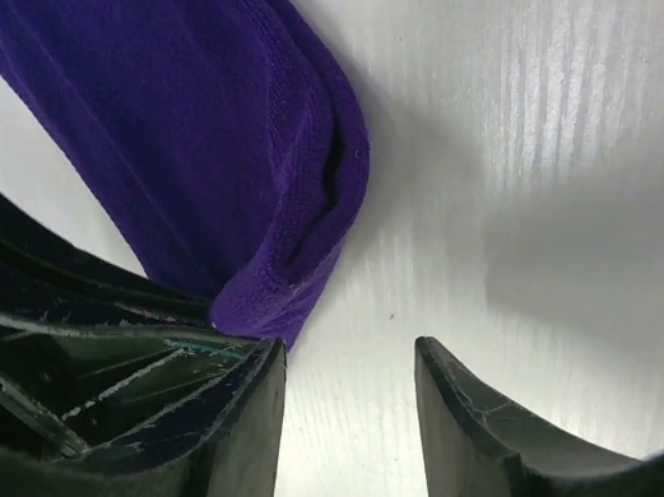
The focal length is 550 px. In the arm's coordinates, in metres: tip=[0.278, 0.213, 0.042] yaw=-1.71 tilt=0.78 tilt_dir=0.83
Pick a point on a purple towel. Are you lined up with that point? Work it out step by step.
Purple towel: at (175, 75)
Going straight down, the gripper lands at: (421, 296)
Error right in the picture: about -0.107 m
Error up in the picture: about 0.059 m
Picture right, in the arm's axes = (cos(yaw), sin(yaw)) = (cos(-1.71), sin(-1.71)) = (-0.139, -0.990)
Picture up, in the arm's axes = (-sin(yaw), cos(yaw)) = (0.990, -0.139)
Move = error right * picture right + error up * picture up = -0.107 * (-0.139, -0.990) + 0.059 * (0.990, -0.139) = (0.073, 0.098) m
New position = tip + move = (0.278, 0.213) + (0.073, 0.098) = (0.351, 0.311) m
Distance to move = sqrt(0.073^2 + 0.098^2) = 0.122 m
Lined up (within 0.02 m)? 0.122 >= 0.02, so no
